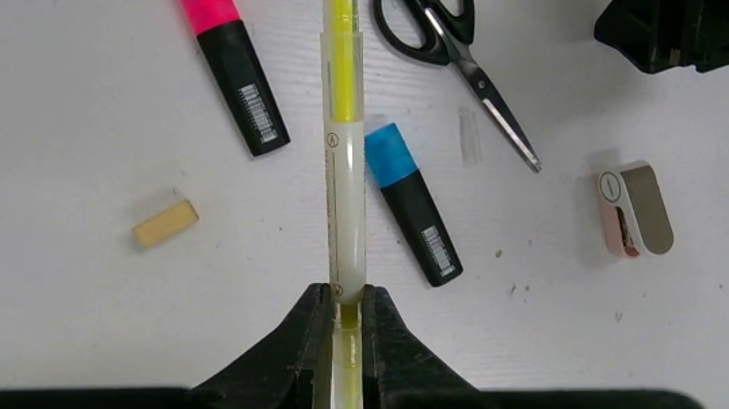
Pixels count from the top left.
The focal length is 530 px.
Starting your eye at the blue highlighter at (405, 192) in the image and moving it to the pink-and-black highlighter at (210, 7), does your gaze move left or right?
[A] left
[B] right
[A] left
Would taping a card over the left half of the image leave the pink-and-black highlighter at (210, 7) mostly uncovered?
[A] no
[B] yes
[A] no
